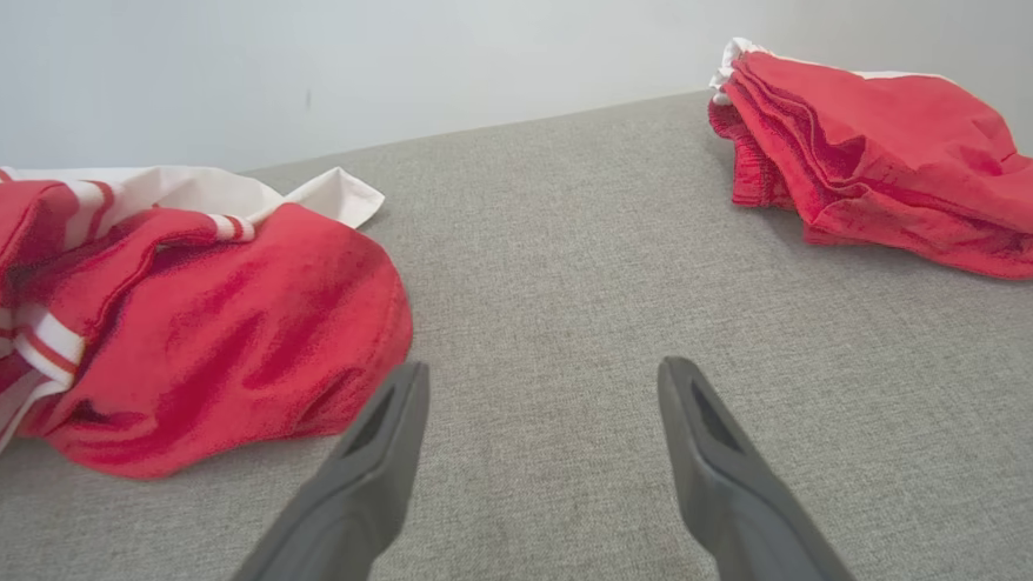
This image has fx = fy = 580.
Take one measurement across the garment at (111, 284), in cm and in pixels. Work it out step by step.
Real span ~ 10.8 cm
Opposite edges: (111, 169), (111, 474)
Span in pixels = 474 - 169 = 305 px
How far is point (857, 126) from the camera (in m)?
0.236
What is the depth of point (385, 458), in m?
0.086
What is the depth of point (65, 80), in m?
0.500
